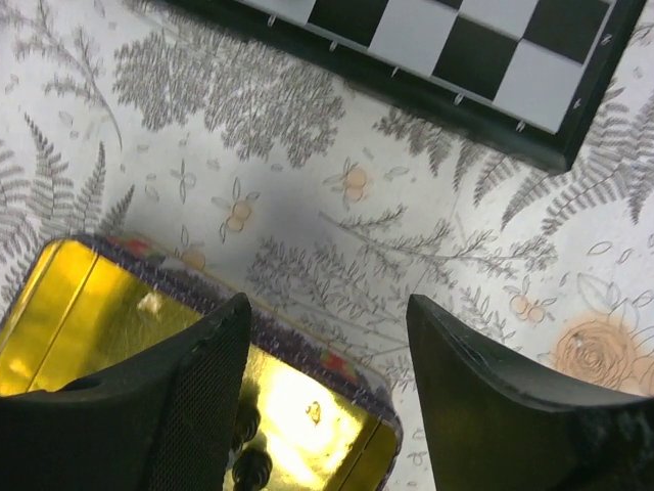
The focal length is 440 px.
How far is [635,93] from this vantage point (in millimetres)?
219

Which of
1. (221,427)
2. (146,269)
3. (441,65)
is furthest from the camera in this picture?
(441,65)

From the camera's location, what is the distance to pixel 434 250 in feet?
0.743

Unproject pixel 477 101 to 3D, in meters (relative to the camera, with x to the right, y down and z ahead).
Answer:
(0.071, -0.067, 0.206)

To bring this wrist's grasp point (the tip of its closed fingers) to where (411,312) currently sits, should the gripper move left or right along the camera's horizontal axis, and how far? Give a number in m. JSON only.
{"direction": "right", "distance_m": 0.026}

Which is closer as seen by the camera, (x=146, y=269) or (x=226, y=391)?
(x=226, y=391)

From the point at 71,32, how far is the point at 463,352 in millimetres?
251

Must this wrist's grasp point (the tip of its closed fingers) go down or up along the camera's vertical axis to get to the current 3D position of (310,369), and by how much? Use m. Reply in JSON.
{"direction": "down", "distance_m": 0.031}

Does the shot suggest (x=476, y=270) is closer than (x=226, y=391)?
No

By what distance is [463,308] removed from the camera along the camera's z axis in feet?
0.745

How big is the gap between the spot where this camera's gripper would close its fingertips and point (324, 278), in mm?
80

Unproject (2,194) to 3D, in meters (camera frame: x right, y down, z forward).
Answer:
(-0.173, -0.027, 0.235)

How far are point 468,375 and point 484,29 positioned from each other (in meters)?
0.181

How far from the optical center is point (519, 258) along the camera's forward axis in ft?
0.737

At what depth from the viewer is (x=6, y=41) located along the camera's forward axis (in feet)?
0.761

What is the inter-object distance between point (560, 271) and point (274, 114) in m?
0.167

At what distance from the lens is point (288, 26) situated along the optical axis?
208mm

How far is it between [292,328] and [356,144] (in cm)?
9.9

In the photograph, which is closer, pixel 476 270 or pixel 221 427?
pixel 221 427

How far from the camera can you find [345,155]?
0.226 metres

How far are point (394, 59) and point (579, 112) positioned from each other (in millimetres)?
90

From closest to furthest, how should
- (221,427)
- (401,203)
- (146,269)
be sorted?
(221,427)
(146,269)
(401,203)

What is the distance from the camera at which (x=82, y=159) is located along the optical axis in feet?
0.763

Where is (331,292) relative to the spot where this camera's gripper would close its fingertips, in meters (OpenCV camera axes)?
(0.001, 0.004, 0.081)

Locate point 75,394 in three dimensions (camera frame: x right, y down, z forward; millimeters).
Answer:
(-37, 22, 65)

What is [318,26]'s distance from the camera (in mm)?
208

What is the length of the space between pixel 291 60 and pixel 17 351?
0.628 feet
